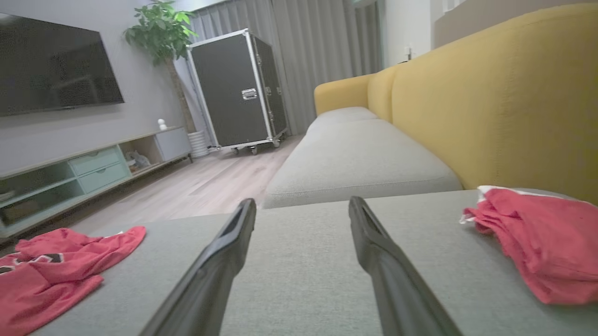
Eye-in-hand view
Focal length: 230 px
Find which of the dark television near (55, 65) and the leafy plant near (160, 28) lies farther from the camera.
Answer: the leafy plant
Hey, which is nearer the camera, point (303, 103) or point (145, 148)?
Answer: point (145, 148)
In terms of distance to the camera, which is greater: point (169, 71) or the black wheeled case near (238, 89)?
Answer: point (169, 71)
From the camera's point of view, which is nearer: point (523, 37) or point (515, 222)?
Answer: point (515, 222)
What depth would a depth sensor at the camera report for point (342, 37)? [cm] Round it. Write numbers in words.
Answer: three hundred ten centimetres
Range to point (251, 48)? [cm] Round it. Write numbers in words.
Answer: two hundred thirty-three centimetres
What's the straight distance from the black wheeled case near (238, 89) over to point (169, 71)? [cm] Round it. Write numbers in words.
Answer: one hundred eighteen centimetres
